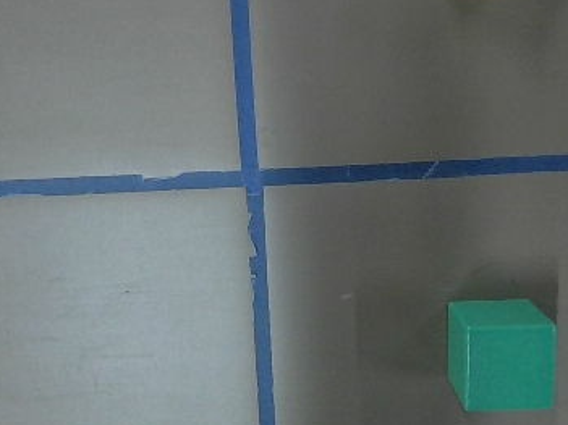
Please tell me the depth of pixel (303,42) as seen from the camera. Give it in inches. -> 16.5 in
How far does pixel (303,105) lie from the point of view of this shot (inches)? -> 16.7 in
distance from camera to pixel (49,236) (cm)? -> 43.9 cm
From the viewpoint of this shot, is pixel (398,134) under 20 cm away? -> No
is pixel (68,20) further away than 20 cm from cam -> Yes
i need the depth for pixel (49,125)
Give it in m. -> 0.427 m
